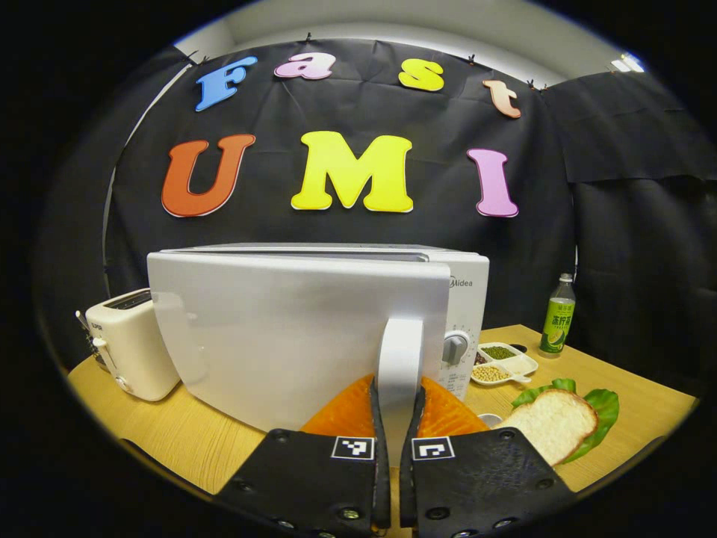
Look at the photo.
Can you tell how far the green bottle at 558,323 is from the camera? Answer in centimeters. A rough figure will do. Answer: 34 cm
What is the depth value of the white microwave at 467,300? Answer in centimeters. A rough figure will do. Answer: 23 cm
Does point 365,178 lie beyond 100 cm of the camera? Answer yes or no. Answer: No
